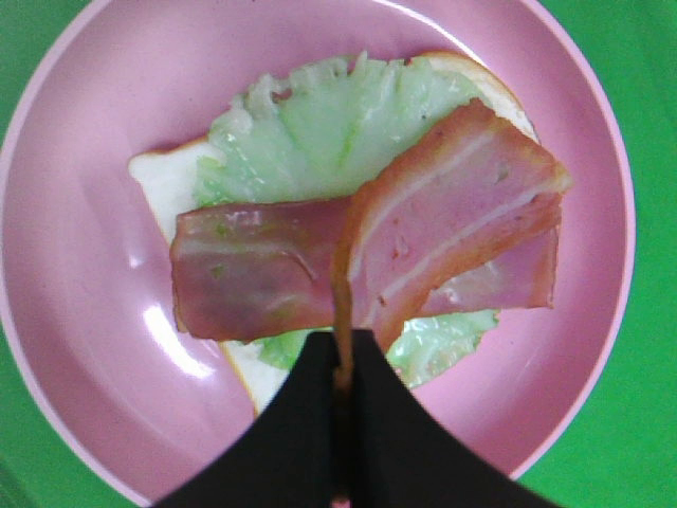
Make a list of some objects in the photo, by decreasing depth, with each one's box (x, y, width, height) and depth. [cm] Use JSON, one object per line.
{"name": "pink plate", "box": [0, 0, 635, 504], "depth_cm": 18.0}
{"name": "green lettuce leaf", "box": [194, 53, 302, 334], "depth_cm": 17.0}
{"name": "white bread slice", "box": [129, 50, 408, 362], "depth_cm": 16.9}

